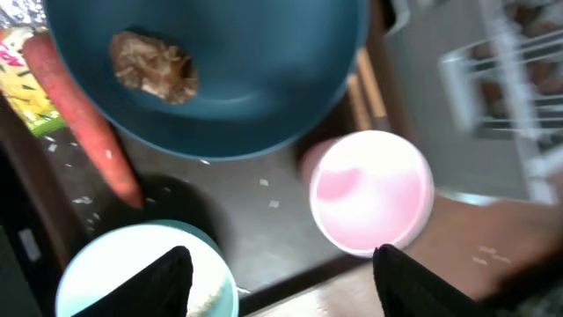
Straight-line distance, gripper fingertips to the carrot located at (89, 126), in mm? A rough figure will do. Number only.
185
